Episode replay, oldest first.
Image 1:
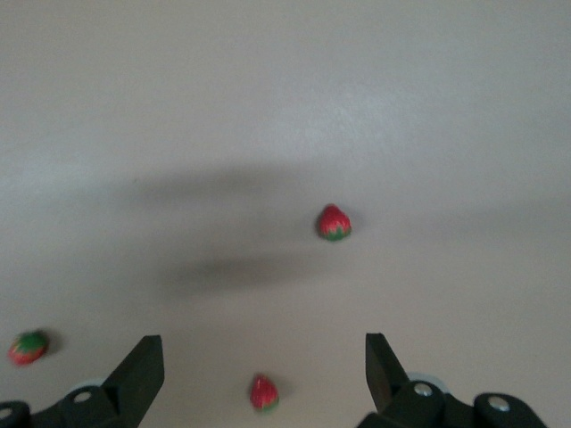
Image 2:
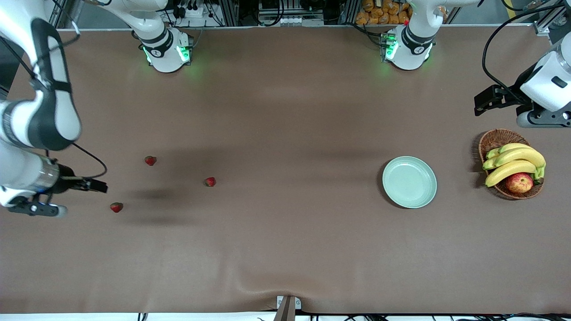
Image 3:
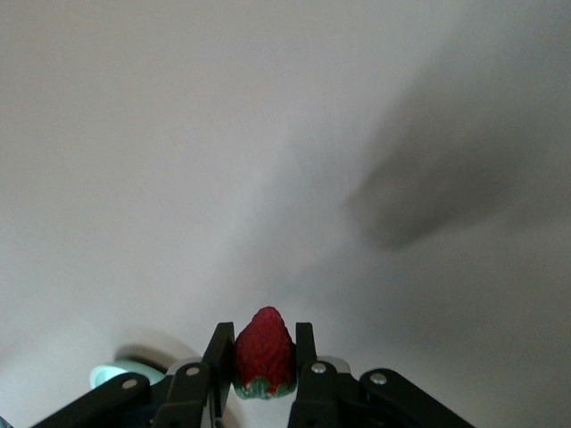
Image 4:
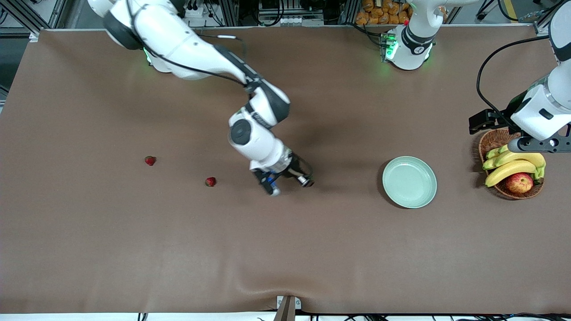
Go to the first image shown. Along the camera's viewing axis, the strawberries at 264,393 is 15 in out.
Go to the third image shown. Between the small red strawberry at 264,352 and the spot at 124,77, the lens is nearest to the small red strawberry at 264,352.
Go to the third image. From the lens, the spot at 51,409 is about 23 in away.
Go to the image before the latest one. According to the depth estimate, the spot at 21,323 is 19 in from the camera.
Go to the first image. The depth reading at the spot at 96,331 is 15 in.
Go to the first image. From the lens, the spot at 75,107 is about 14 in away.
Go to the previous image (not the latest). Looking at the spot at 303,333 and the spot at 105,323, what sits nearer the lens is the spot at 303,333.
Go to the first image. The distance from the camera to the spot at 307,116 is 14 in.
